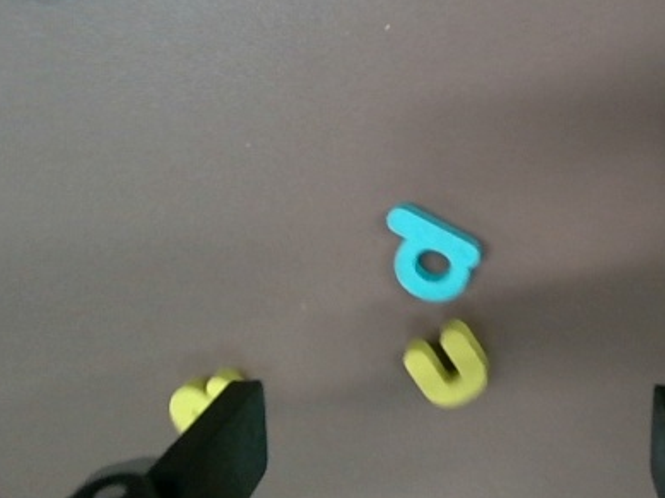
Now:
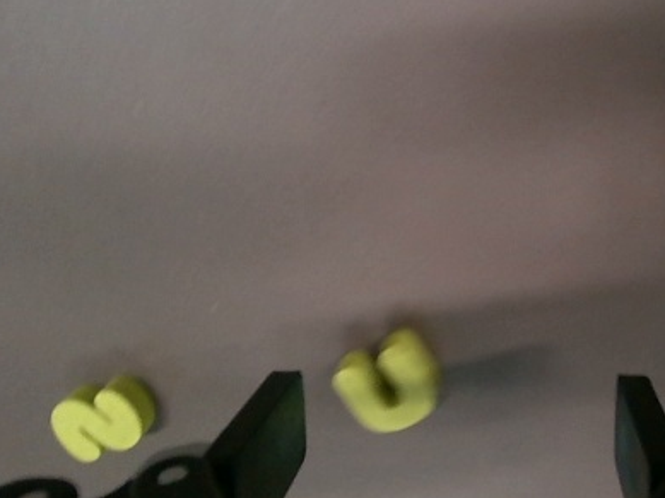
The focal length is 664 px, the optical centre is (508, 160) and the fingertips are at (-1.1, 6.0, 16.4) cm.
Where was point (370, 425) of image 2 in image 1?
[435, 398]
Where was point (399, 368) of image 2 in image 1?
[458, 348]
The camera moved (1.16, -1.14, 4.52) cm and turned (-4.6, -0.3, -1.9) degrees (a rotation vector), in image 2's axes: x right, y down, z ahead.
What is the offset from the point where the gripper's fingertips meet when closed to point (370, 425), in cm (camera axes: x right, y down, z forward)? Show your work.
Same point in image 1: (435, 398)
Lens distortion: small
With the camera's turn undone = (435, 398) rotated by (4.6, 0.3, 1.9) degrees = (433, 337)
Parallax in y = 337 - 425 = -88 px
Pixels from centre = 337 - 160 = 177 px
Depth = (focal length × move down - pixels from centre × move ahead) / parallax = (664 × (-1.14) - 177 × 4.52) / (-88) = (-756.96 - 800.04) / (-88) = -1557 / (-88) = 17.7 cm
Right of the camera = (x - centre x) × depth / focal length = (370 - 508) × 17.7 / 664 = -3.7 cm
Down from the camera = (y - centre y) × depth / focal length = (425 - 160) × 17.7 / 664 = 7.1 cm
From the fingertips = (right, down, depth) - fingertips = (-3.7, 7.1, 17.7) - (-1.1, 6.0, 16.4) = (-2.6, 1.1, 1.3) cm
If I closed now, would that point be between the fingertips? maybe
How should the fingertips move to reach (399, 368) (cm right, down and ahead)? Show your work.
Same point in image 1: (458, 348)
Lens distortion: small
With the camera's turn undone = (458, 348) rotated by (4.6, 0.3, 1.9) degrees = (457, 290)
Parallax in y = 290 - 368 = -78 px
Pixels from centre = 290 - 160 = 130 px
Depth = (focal length × move down - pixels from centre × move ahead) / parallax = (664 × (-1.14) - 130 × 4.52) / (-78) = (-756.96 - 587.6) / (-78) = -1344.56 / (-78) = 17.2 cm
Right of the camera = (x - centre x) × depth / focal length = (399 - 508) × 17.2 / 664 = -2.8 cm
Down from the camera = (y - centre y) × depth / focal length = (368 - 160) × 17.2 / 664 = 5.4 cm
From the fingertips = (right, down, depth) - fingertips = (-2.8, 5.4, 17.2) - (-1.1, 6.0, 16.4) = (-1.7, -0.6, 0.8) cm
If I closed now, would that point be between the fingertips? maybe
